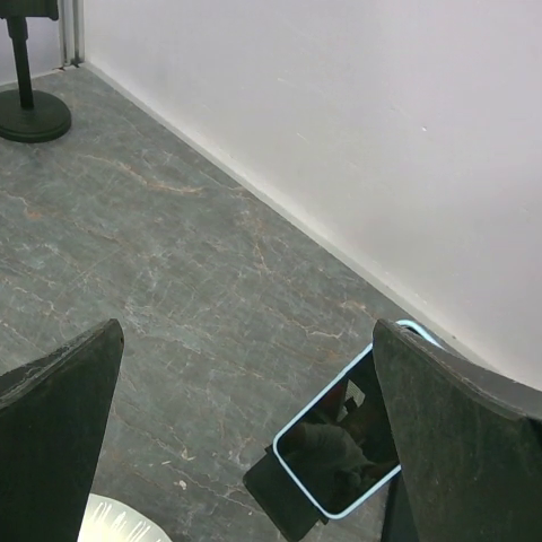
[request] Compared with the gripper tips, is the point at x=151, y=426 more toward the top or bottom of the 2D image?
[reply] Bottom
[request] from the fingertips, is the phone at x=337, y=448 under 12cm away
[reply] No
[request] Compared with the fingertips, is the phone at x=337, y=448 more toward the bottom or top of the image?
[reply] Bottom
